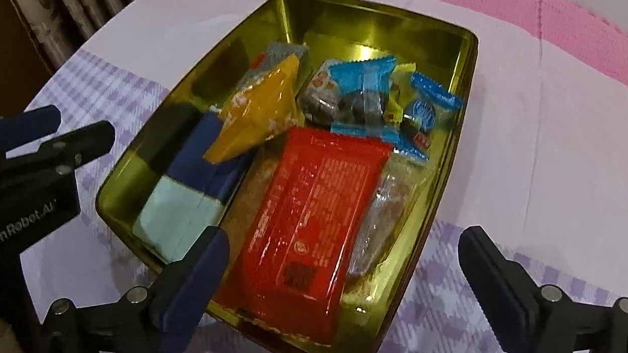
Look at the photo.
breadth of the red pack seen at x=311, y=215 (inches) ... 2.0
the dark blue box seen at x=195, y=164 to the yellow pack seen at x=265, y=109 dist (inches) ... 2.6
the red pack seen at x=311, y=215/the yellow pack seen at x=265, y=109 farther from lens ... yellow pack
